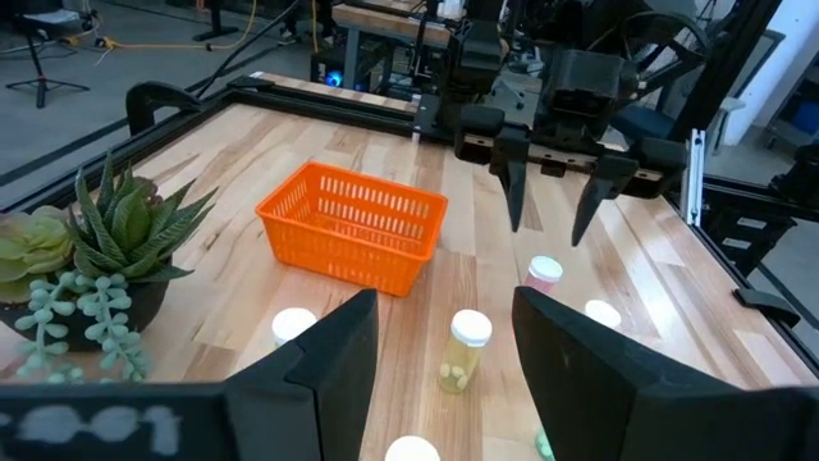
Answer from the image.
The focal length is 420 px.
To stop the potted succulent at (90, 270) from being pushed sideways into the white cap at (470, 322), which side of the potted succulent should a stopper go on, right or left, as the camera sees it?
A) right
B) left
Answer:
A
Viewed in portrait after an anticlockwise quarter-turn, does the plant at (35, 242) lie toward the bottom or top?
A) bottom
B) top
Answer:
A
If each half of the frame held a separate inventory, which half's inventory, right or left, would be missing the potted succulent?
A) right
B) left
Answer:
A
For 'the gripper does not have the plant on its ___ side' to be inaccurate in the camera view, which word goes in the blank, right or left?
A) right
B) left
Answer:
B
